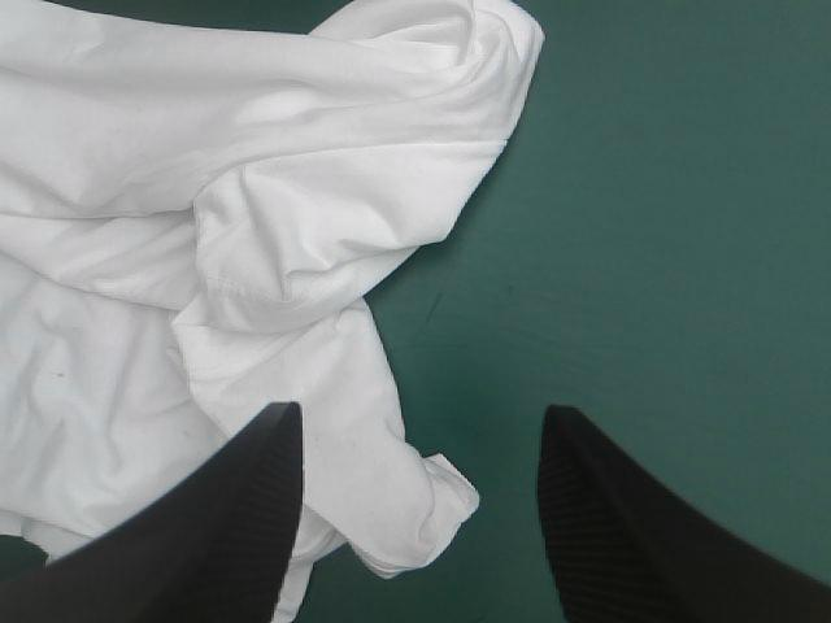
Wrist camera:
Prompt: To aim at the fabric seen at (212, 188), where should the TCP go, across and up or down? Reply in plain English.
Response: 0.095 m to the left and 0.008 m up in the gripper's frame.

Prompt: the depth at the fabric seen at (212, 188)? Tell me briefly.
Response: It's 0.298 m away.

